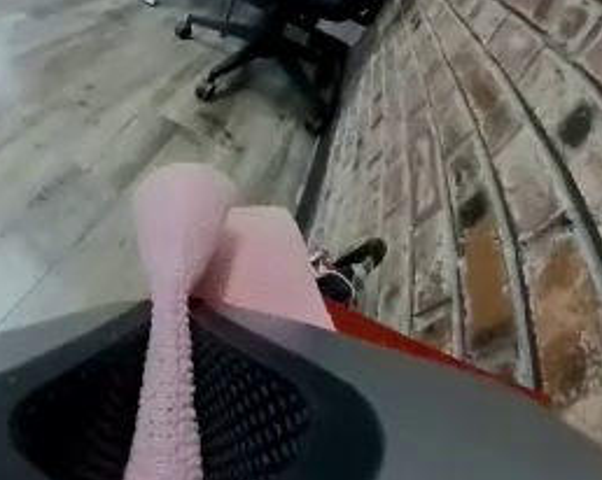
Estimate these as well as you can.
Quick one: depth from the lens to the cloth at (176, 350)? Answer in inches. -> Around 3.8in
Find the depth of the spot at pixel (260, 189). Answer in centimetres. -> Around 94.5cm
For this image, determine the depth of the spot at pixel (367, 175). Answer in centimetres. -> Around 66.4cm
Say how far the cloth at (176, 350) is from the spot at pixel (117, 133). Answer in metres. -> Around 0.866m
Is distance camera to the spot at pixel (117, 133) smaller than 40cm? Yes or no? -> No
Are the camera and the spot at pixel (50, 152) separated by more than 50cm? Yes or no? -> Yes
